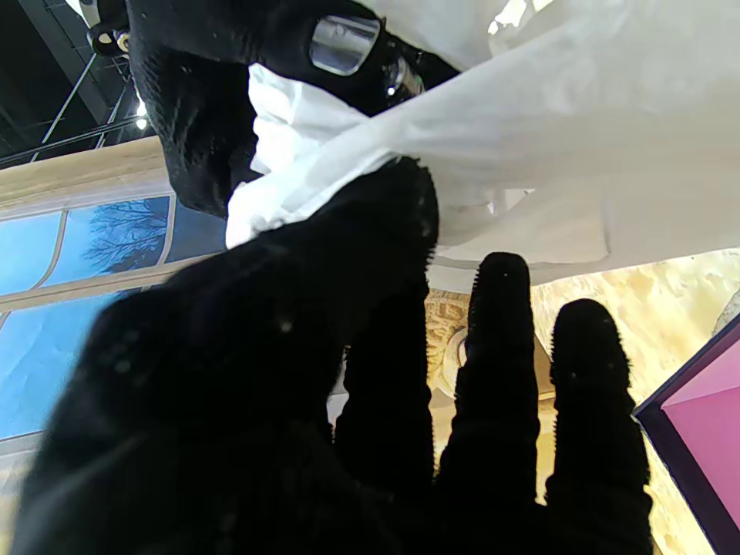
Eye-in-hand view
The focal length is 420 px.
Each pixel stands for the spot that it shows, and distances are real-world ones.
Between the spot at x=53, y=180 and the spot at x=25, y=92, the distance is 359.5 centimeters.
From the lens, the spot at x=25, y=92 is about 356.9 centimeters away.
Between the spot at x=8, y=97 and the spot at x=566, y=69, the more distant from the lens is the spot at x=8, y=97.
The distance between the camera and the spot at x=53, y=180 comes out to 102.5 centimeters.
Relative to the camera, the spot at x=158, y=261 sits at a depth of 76.8 centimeters.
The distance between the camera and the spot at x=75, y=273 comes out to 76.5 centimeters.
